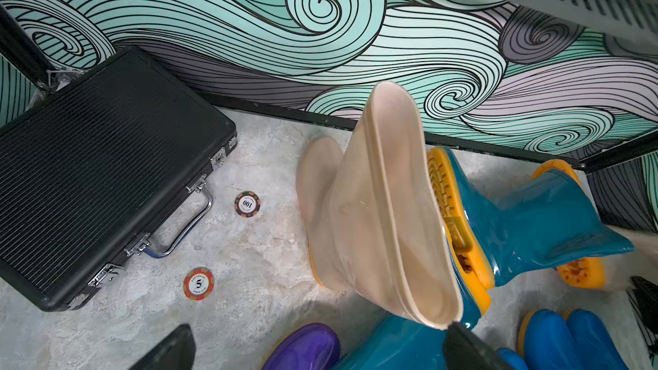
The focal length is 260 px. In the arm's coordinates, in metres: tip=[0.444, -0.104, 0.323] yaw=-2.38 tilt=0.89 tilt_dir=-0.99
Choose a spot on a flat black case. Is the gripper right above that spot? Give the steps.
Flat black case: pixel (88, 173)
Where the gripper would land: (272, 308)
Offset right in the picture ≈ -0.246 m
Offset up in the picture ≈ 0.149 m
Picture right, in the arm's axes = (cos(yaw), sin(yaw)) = (cos(-2.38), sin(-2.38)) = (-0.724, -0.690)
Picture up, in the arm's axes = (-sin(yaw), cos(yaw)) = (0.690, -0.724)
Move = offset right × picture right + offset up × picture up = -0.246 × (-0.724, -0.690) + 0.149 × (0.690, -0.724) = (0.281, 0.062) m
Goal = tip + move = (0.444, -0.104) + (0.281, 0.062) = (0.725, -0.042) m
Length of the move = √(0.281² + 0.062²) = 0.288 m
Lined up (within 0.02 m)? 0.288 ≥ 0.02, so no
